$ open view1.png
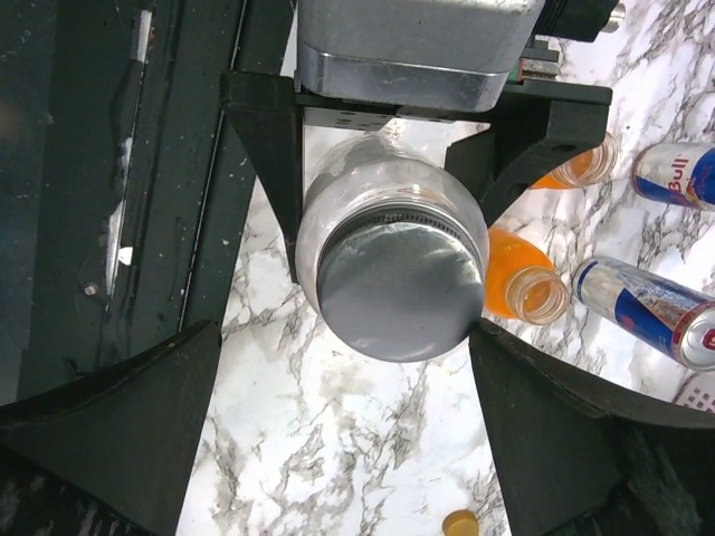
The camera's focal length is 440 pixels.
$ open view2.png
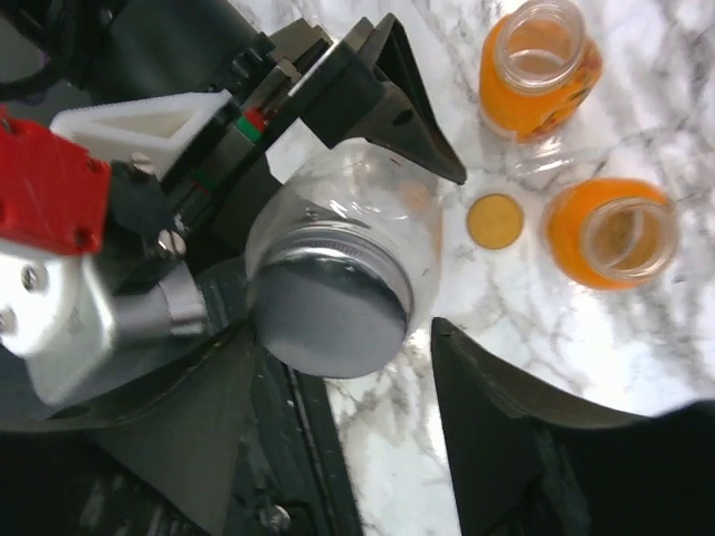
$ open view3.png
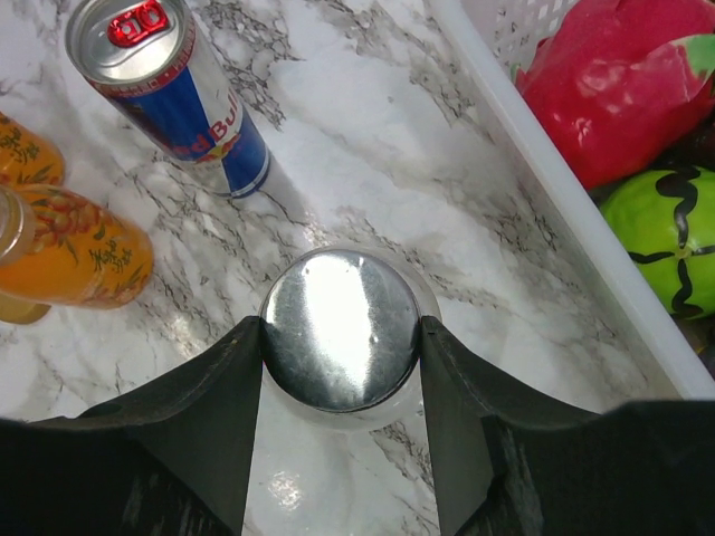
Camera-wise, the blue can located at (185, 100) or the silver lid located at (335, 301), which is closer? The silver lid
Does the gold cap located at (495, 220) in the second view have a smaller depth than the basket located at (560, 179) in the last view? No
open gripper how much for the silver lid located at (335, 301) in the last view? About 47 mm
